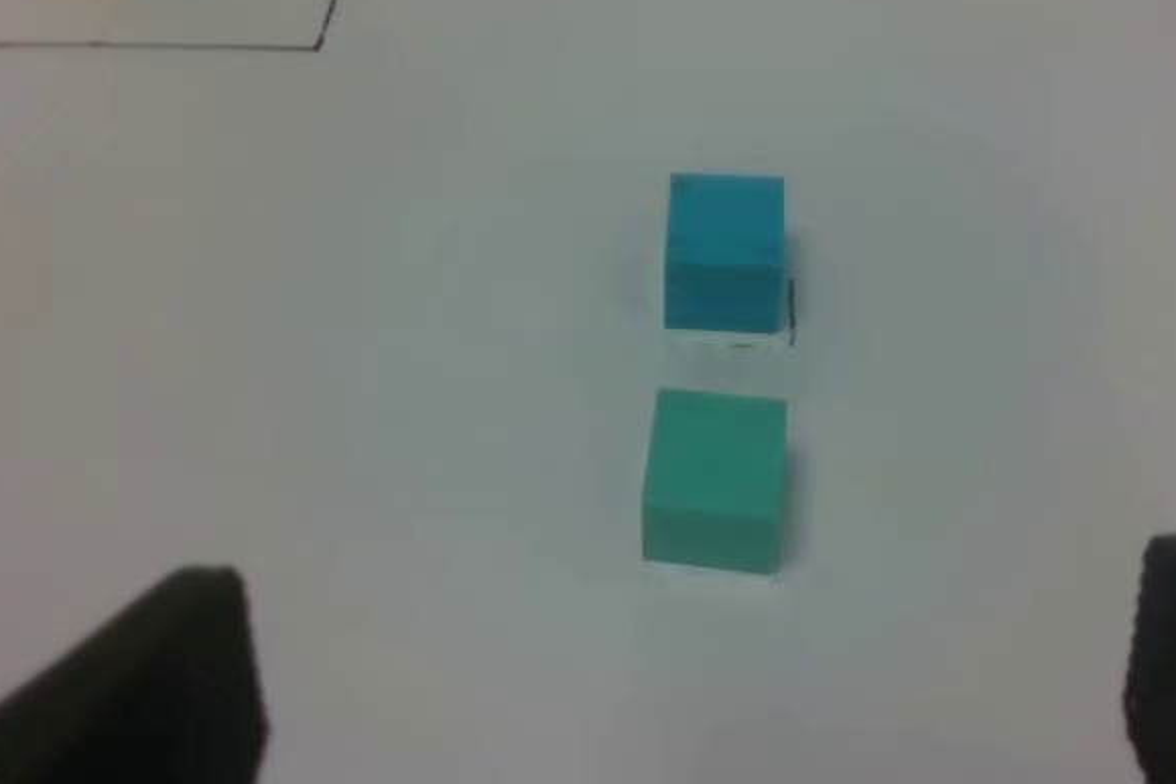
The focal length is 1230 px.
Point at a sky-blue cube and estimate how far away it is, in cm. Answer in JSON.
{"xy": [724, 246], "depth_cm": 41.6}
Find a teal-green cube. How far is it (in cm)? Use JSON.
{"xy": [715, 476], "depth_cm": 36.7}
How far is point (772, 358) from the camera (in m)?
0.43
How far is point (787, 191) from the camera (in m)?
0.48
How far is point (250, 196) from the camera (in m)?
0.48
